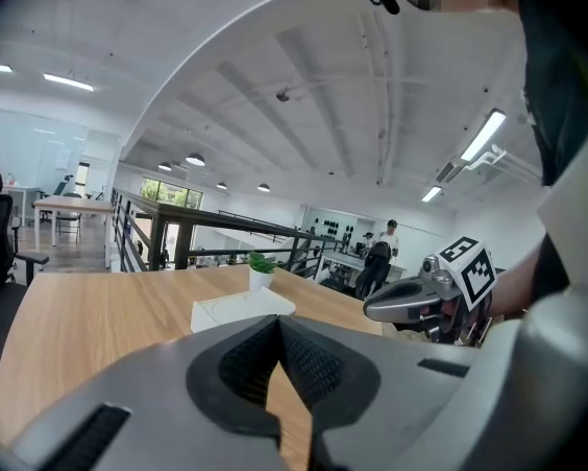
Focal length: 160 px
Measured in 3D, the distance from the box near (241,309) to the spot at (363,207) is 602 cm.
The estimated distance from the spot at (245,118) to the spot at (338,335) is 488 cm.
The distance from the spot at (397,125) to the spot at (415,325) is 365 cm.
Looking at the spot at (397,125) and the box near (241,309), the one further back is the spot at (397,125).
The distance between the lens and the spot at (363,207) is 560 cm.
